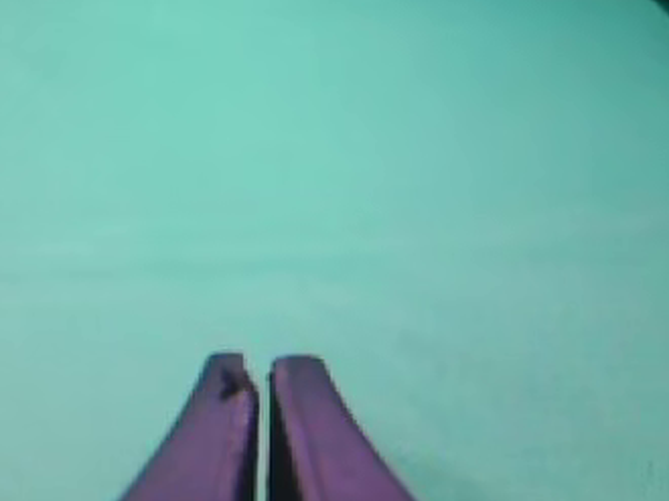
The camera's distance to pixel (236, 347) comes out to 0.359 metres.
Relative to the camera, pixel (402, 335) sits at a depth of 0.364 metres.
Looking at pixel (570, 260) and pixel (349, 35), what sits nearer the lens is pixel (570, 260).
Of pixel (228, 136) and pixel (355, 287), the shallower in depth is pixel (355, 287).
Pixel (120, 309) sits 0.377 metres from the camera.
Pixel (402, 335) and pixel (570, 260) are 0.079 metres apart.
The vector from pixel (355, 287) to pixel (120, 309) has a length of 0.090 metres.
